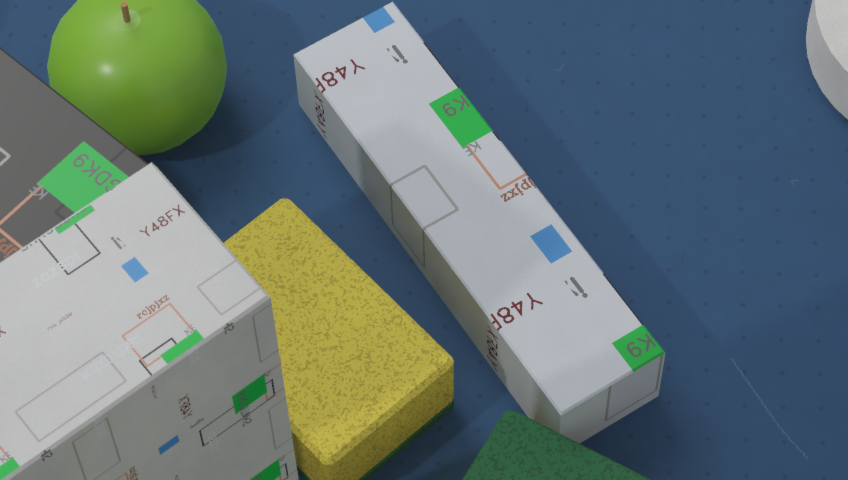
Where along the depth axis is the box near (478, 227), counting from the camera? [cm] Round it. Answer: 85 centimeters
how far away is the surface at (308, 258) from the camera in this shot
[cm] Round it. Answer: 84 centimeters
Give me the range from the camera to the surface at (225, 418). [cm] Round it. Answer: 61 centimeters
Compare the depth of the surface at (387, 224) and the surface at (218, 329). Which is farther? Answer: the surface at (387, 224)
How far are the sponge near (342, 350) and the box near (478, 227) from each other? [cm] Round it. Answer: 7 centimeters
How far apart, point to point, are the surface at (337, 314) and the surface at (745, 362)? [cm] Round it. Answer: 15 centimeters
